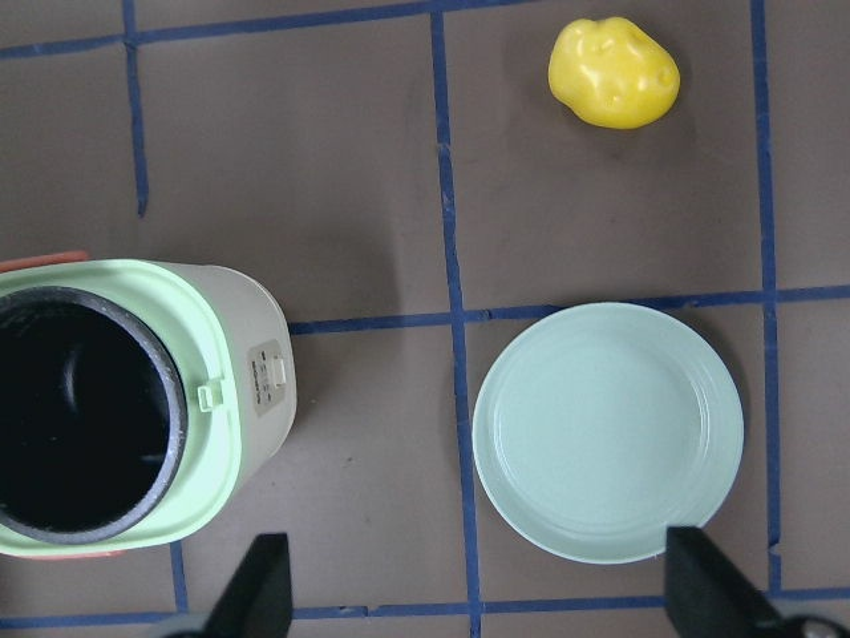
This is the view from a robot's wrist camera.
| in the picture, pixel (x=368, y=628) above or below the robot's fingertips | below |
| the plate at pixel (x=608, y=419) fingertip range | 341 millimetres |
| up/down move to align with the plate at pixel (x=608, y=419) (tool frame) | 49 millimetres down |
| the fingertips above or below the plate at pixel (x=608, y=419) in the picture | below |
